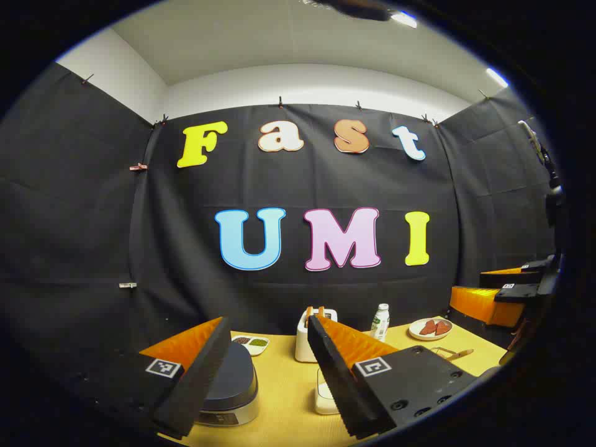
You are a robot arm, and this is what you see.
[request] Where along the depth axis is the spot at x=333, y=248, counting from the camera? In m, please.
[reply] The camera is 0.893 metres from the spot at x=333, y=248.
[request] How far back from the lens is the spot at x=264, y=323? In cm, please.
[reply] It's roughly 83.0 centimetres from the lens.
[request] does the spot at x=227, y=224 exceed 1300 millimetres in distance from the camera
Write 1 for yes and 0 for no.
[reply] 0
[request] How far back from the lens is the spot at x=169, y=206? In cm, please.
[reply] About 86.5 centimetres from the camera.
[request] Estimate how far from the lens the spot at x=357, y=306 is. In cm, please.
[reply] Looks like 83.7 centimetres.
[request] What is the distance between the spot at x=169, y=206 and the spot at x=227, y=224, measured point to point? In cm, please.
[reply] Close to 34.3 centimetres.
